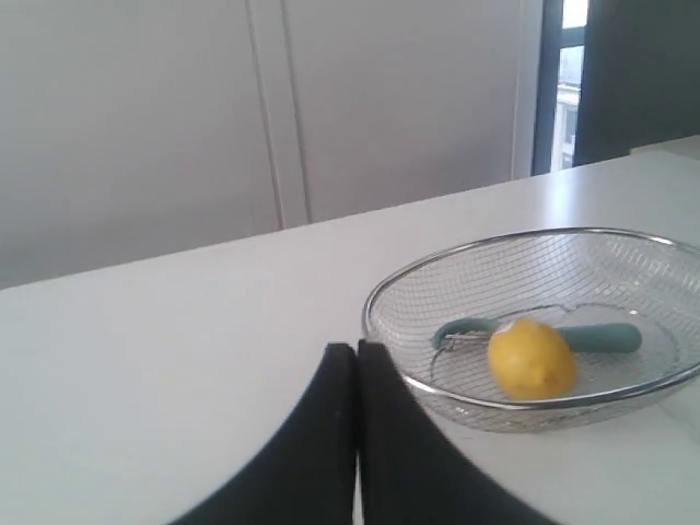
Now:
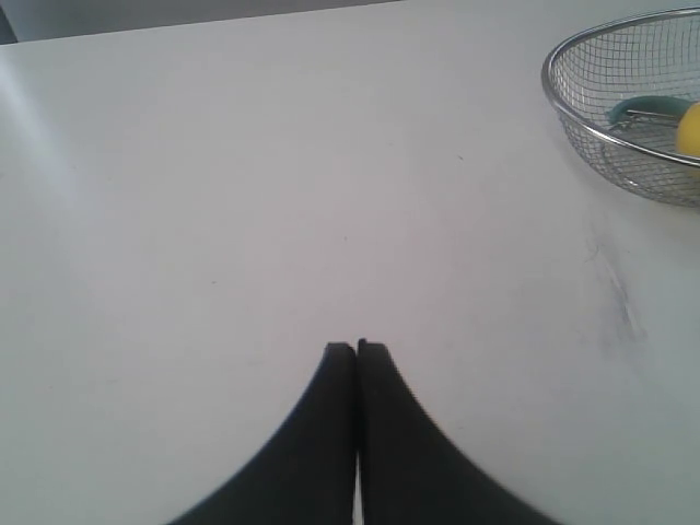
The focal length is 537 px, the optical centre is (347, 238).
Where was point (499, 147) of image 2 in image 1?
hidden
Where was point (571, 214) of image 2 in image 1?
hidden
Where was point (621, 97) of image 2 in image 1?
[440, 319]
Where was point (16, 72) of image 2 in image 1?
out of view
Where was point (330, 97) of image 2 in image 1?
[171, 348]
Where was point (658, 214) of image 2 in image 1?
[490, 442]
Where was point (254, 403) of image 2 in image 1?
out of view
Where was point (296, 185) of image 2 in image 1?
[129, 469]
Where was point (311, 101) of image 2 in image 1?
[150, 355]
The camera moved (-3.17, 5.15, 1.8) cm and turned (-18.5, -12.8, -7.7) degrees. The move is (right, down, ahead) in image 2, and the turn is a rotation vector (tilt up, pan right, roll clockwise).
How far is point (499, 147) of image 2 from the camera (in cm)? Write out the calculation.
Match in image 1: hidden, so can't triangulate
Depth ~ 42.3 cm
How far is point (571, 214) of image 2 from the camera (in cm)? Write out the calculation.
Match in image 1: hidden, so can't triangulate
Depth ~ 35.5 cm
